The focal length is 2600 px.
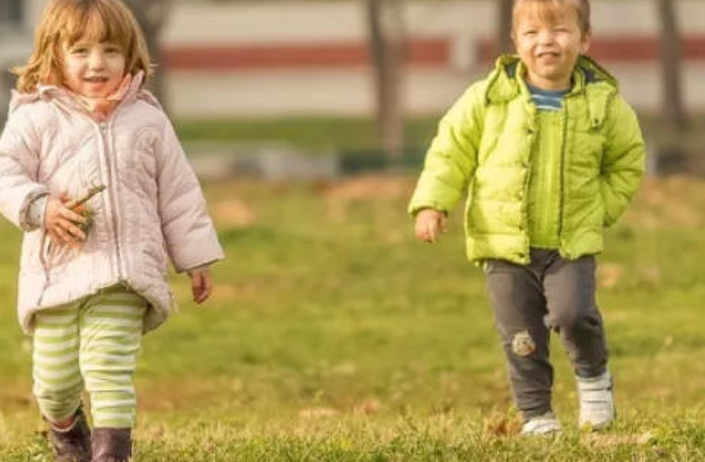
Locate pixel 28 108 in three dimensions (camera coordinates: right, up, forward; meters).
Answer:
(-1.02, 0.39, 8.18)

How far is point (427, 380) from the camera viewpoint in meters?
12.5

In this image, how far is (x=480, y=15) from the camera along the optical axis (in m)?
52.6

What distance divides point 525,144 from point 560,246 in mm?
374

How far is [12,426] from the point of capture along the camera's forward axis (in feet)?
33.8

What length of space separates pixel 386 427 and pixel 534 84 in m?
1.31

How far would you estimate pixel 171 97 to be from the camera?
185ft

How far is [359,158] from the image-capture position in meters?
33.0

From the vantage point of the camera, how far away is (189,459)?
26.7ft

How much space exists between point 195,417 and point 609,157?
2.51m

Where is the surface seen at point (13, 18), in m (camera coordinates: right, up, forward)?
(-7.67, 4.82, 58.71)

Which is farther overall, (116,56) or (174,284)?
(174,284)

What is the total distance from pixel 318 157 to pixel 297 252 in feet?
48.3

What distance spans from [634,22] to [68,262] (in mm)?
44495

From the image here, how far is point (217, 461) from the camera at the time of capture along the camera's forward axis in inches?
317

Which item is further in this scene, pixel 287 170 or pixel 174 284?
pixel 287 170

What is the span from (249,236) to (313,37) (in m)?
36.3

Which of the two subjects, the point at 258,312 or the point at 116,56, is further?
the point at 258,312

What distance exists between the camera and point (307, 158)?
3367cm

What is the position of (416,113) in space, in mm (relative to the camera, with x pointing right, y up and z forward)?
(1317, 2437, 53741)

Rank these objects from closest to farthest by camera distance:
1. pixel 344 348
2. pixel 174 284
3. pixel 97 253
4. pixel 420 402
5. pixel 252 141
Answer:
1. pixel 97 253
2. pixel 420 402
3. pixel 344 348
4. pixel 174 284
5. pixel 252 141

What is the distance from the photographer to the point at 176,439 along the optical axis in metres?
8.91

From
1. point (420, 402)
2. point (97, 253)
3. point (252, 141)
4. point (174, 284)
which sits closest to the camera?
point (97, 253)
